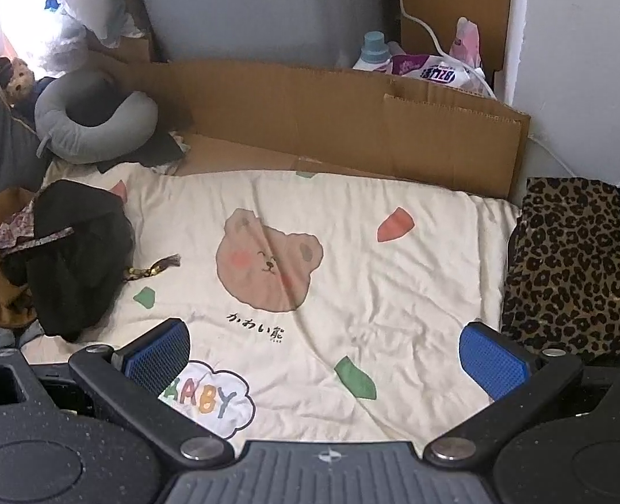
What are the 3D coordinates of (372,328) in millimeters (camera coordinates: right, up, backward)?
(95, -118, -643)

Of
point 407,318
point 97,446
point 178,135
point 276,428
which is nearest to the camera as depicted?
point 97,446

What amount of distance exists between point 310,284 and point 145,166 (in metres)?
0.486

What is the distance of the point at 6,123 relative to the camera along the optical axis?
0.768 m

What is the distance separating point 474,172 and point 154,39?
754mm

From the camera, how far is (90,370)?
0.081 m

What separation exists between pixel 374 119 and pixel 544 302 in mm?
433

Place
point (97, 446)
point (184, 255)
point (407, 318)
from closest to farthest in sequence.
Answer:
point (97, 446) → point (407, 318) → point (184, 255)

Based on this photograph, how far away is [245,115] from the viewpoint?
0.899 meters

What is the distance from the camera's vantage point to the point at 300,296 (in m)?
0.698

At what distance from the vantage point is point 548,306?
1.783ft

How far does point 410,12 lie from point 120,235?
77.8 cm

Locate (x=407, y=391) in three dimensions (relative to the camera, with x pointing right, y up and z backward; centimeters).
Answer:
(13.5, -19.9, -57.3)

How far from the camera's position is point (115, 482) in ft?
0.161

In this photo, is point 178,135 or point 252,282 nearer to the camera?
point 252,282

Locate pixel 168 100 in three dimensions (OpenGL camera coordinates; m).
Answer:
(-0.348, 0.361, -0.957)

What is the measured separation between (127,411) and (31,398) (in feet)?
0.071

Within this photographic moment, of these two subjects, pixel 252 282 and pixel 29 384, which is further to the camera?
pixel 252 282

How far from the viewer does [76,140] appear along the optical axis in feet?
2.681

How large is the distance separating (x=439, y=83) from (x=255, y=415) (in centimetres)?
62.1

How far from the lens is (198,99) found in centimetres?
92.5

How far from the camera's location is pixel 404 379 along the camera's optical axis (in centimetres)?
58.6
